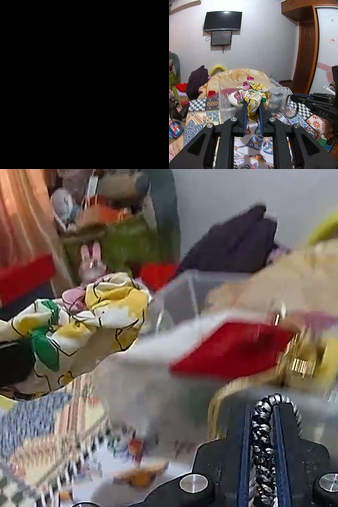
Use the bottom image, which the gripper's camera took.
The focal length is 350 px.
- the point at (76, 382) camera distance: 39.2cm
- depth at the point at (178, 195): 184.8cm
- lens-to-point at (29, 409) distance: 36.7cm
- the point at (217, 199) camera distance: 172.6cm
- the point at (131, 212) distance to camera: 179.4cm
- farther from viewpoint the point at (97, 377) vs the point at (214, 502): the point at (97, 377)
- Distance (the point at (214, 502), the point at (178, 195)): 195.0cm
